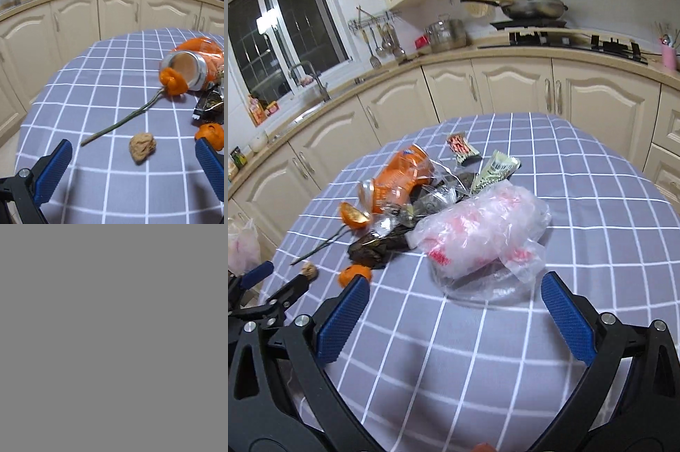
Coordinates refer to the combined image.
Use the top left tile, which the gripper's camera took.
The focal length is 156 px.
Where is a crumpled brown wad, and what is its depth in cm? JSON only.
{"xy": [142, 146], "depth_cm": 13.2}
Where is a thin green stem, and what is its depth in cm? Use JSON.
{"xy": [121, 121], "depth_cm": 16.6}
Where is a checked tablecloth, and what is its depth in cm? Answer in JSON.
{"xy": [121, 200], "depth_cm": 10.7}
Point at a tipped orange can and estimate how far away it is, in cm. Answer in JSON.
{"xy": [192, 64], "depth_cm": 18.5}
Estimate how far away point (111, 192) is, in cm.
11.2
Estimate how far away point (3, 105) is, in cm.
75.9
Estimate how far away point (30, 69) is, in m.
0.857
